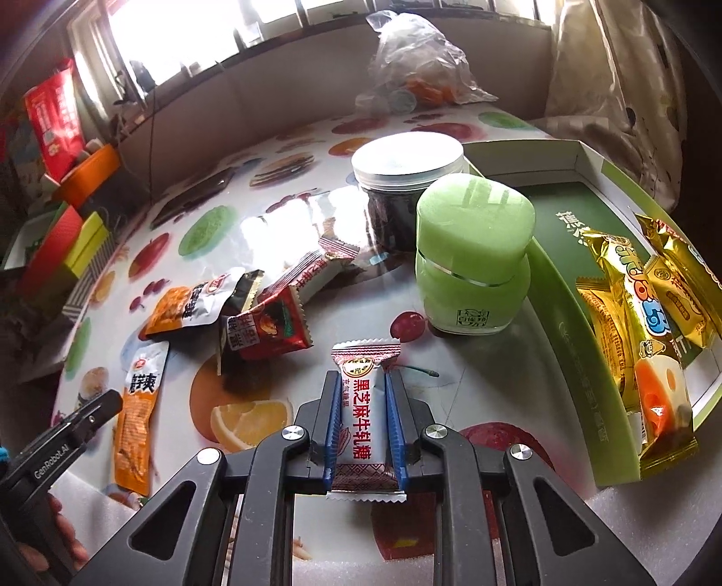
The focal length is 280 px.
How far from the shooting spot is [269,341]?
0.475ft

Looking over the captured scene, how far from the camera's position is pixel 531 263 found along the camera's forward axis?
12.3 centimetres

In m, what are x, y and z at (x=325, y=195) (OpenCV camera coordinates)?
(-0.034, -0.109, 0.254)

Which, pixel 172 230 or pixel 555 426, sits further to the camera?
pixel 172 230

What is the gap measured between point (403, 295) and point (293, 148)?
0.361m

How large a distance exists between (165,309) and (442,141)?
245 millimetres

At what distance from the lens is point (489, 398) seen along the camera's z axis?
114 mm

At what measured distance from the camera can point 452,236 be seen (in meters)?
0.093

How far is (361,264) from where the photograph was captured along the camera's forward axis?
183mm

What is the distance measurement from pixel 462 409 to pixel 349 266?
11.6 cm

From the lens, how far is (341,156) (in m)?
0.311

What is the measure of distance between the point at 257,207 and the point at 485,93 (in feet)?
1.277

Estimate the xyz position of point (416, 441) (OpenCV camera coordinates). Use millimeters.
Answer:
(17, 40, 75)

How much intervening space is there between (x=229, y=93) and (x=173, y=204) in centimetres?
27.8

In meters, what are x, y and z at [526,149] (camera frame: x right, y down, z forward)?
(0.148, -0.140, 0.185)

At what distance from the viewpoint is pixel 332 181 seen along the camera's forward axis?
0.269 metres

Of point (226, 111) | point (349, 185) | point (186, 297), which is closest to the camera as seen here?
point (186, 297)

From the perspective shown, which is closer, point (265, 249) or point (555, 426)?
point (555, 426)

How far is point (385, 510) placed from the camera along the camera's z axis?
0.315 ft

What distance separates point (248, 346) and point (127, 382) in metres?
0.150

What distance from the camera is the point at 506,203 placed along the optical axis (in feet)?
0.318

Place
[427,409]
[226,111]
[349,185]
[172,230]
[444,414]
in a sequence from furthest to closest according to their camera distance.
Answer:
[226,111] → [172,230] → [349,185] → [444,414] → [427,409]

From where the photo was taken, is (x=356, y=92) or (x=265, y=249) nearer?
(x=265, y=249)
